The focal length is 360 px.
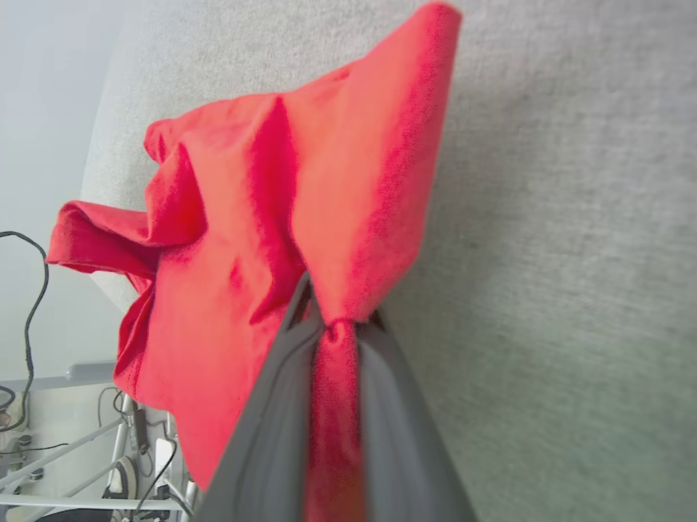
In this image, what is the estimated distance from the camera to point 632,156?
0.091 m

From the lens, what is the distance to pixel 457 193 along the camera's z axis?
0.120m

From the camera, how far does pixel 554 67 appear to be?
102 millimetres

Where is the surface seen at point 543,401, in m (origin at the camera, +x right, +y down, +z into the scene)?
(0.057, 0.041, 0.104)

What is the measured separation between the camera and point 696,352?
0.273 feet

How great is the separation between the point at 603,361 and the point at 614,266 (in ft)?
0.083

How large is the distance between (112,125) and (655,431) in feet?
1.670

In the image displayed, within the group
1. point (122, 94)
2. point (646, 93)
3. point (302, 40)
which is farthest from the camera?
point (122, 94)

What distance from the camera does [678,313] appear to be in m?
0.085

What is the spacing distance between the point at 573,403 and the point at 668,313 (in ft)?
0.110

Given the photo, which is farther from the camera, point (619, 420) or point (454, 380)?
point (454, 380)

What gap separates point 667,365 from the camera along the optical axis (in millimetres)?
86

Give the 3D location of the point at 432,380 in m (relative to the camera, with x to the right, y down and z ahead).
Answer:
(0.030, 0.042, 0.127)

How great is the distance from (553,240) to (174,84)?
0.299m

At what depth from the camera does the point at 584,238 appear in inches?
3.83

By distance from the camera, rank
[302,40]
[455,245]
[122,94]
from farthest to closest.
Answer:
[122,94] > [302,40] > [455,245]

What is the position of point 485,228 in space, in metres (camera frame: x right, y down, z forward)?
(0.043, -0.011, 0.114)

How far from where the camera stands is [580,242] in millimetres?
98

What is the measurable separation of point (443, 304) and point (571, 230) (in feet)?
0.146

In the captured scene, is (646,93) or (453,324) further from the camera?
(453,324)

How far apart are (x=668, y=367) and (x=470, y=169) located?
74 millimetres

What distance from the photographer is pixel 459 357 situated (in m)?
0.120

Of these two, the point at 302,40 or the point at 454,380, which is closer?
the point at 454,380
